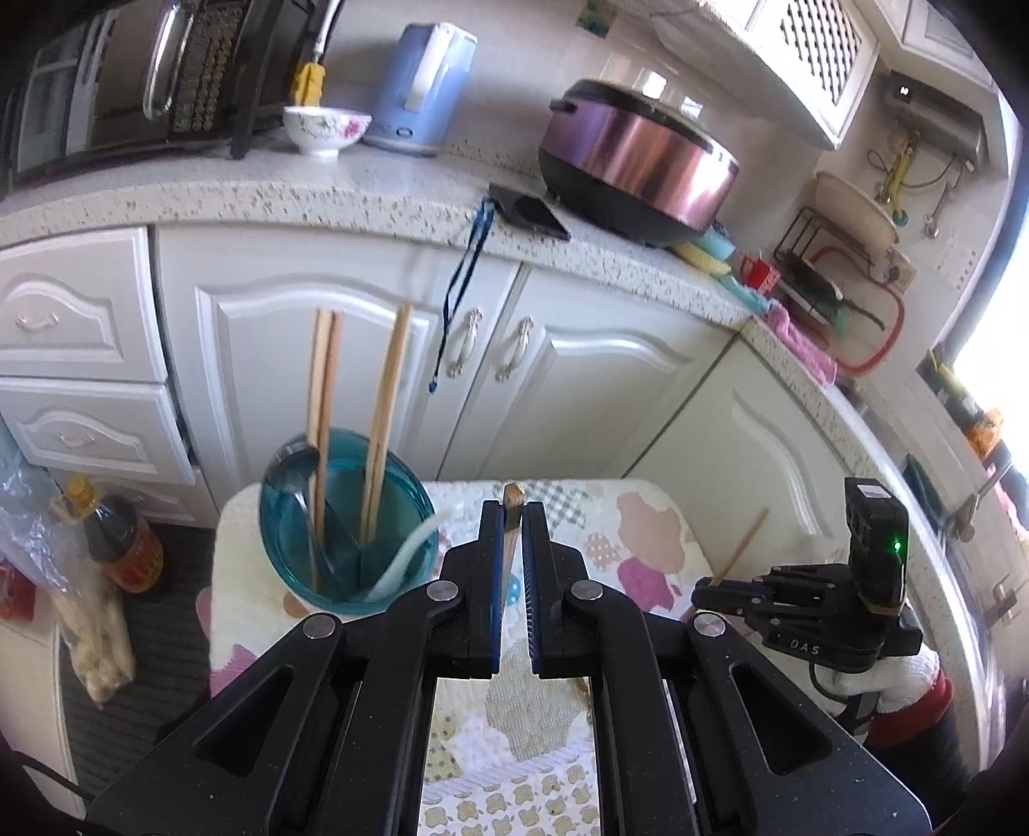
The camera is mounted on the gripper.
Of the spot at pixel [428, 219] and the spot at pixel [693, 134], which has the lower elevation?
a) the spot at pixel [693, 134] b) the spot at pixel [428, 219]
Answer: b)
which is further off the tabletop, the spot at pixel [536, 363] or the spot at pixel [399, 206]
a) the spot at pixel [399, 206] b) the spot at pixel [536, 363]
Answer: a)
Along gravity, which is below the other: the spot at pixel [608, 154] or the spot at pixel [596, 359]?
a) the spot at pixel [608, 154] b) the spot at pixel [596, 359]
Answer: b)
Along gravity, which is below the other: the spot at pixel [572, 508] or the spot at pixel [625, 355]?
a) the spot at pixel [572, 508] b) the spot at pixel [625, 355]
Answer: a)
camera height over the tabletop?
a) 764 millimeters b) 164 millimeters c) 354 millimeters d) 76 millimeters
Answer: c)
